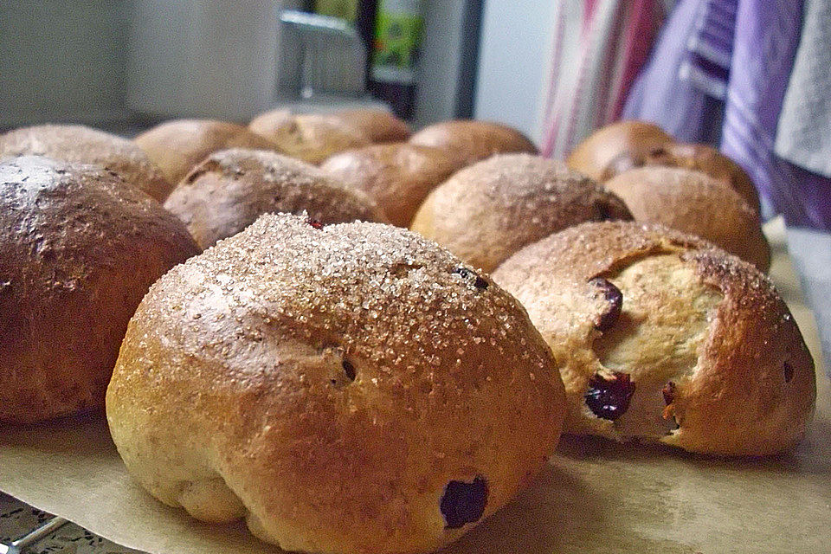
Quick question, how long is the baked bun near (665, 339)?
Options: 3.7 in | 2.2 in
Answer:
3.7 in
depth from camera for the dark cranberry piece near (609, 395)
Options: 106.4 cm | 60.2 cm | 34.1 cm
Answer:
34.1 cm
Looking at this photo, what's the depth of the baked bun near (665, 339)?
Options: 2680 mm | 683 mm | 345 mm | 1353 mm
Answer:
345 mm
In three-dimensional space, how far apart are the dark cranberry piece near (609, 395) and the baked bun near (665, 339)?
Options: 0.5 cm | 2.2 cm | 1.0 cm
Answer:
2.2 cm
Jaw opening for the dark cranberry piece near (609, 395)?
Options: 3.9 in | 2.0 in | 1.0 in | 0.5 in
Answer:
0.5 in
